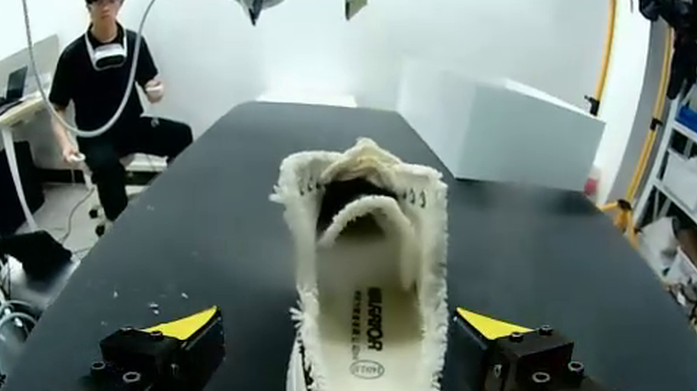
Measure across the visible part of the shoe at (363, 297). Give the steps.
Real span ≈ 7.1 cm
Opposite edges: (298, 302), (446, 291)
Span in the image = √((446 - 298)² + (302 - 291)²) = 148 px
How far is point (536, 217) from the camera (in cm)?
34.4
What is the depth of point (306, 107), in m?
0.69
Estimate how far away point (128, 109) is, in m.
1.07
